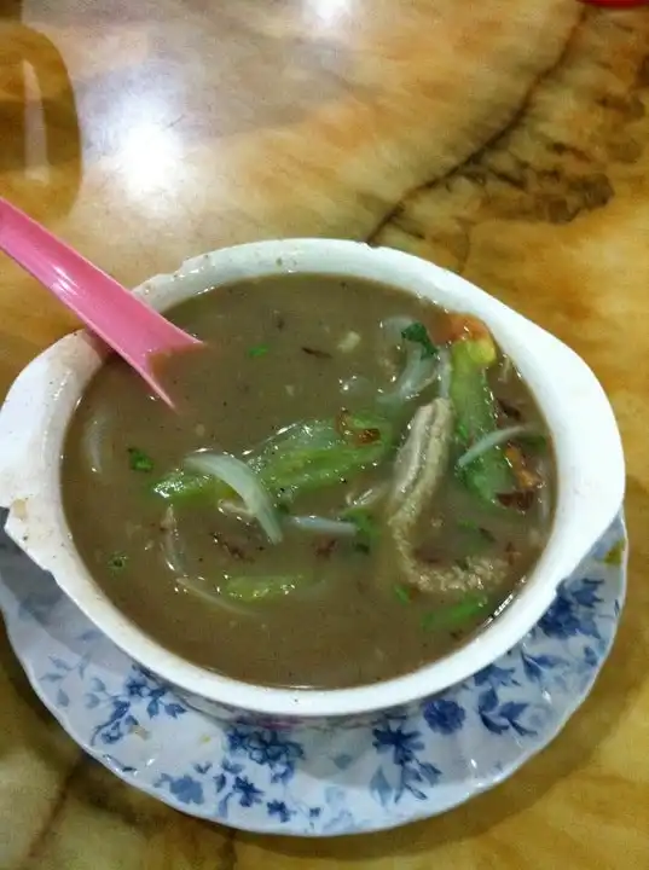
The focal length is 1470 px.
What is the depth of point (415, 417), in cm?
45.1
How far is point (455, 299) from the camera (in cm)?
47.5
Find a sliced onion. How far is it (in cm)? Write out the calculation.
Position in the image: (241, 487)
Endpoints: (203, 451), (282, 535)
Size in the image = √((282 - 203)² + (535 - 451)²) = 115 px
True size ≈ 3.4 cm
Depth = focal length · true size / size in the image = 1470 · 3.4 / 115 = 43.5 cm
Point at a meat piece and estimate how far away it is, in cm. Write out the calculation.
Position in the image: (419, 500)
Endpoints: (417, 411), (446, 590)
Size in the image = √((446 - 417)² + (590 - 411)²) = 181 px
True size ≈ 5.3 cm
Depth = focal length · true size / size in the image = 1470 · 5.3 / 181 = 43.0 cm
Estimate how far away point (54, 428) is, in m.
0.439
